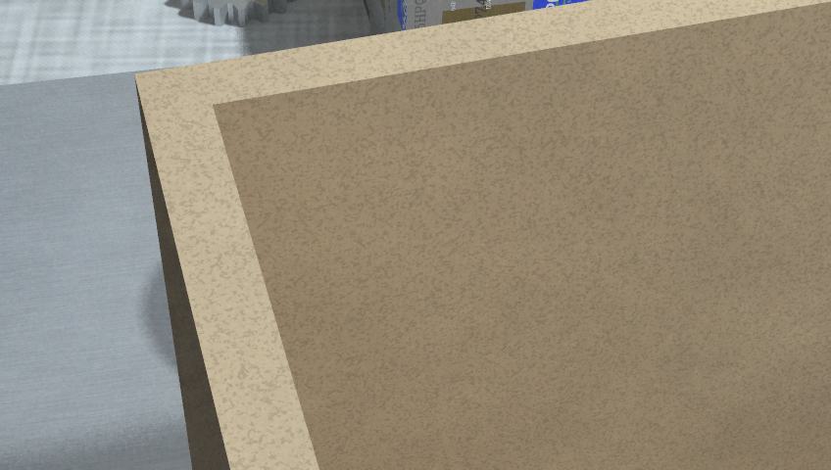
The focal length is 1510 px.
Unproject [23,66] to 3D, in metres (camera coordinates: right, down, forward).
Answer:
(-0.139, -0.060, 0.534)

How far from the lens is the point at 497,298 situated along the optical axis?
316mm

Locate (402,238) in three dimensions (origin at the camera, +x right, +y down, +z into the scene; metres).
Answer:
(-0.003, 0.001, 0.295)

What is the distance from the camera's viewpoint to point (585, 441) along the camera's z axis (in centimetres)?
36.2

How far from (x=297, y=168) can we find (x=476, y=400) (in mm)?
88

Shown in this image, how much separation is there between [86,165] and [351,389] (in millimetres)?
205

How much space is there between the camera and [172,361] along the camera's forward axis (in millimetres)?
439

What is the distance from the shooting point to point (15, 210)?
48.2 cm

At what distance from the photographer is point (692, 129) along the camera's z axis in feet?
0.973

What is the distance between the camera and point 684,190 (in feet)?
1.013

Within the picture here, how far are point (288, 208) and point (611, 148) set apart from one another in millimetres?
64

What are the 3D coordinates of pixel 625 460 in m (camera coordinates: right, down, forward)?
(0.052, 0.056, 0.373)

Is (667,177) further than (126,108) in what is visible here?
No

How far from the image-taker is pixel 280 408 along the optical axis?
21.3 cm

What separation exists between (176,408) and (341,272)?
146 mm

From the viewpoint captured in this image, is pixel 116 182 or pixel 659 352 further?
pixel 116 182

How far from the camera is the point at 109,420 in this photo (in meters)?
0.423

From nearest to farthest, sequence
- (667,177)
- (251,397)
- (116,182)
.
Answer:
(251,397), (667,177), (116,182)

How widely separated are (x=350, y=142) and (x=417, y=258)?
3.7 cm

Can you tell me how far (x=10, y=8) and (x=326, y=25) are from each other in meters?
0.117

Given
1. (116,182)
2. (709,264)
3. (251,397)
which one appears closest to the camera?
(251,397)

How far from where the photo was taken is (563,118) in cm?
28.5
